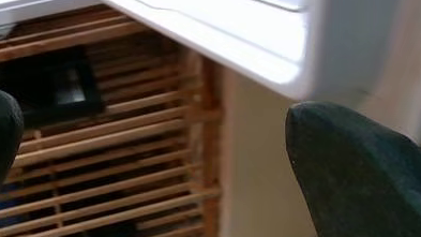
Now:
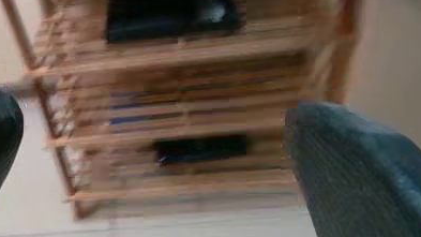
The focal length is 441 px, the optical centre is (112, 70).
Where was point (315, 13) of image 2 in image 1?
[182, 85]
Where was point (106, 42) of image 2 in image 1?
out of view
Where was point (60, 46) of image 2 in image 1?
out of view
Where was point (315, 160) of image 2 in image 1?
on the gripper
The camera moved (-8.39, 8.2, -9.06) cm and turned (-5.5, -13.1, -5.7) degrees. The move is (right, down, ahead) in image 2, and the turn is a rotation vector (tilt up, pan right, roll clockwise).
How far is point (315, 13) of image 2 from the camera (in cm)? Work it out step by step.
In image 1: (182, 85)
Lens distortion: small
Corrected for the turn = (182, 85) rotated by (5.5, 13.1, 5.7) degrees = (291, 55)
Disparity in y = 55 - 13 = 42 px
Pixels from centre = 55 - 70 = -15 px
Depth = (focal length · move down - pixels from centre · move ahead) / disparity = (441 · 8.2 - (-15) · (-9.06)) / 42 = (3616.2 - 135.9) / 42 = 3480.3 / 42 = 82.9 cm
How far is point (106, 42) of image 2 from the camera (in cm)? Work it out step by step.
In image 1: out of view, so can't triangulate
Estimated depth ≈ 84.9 cm
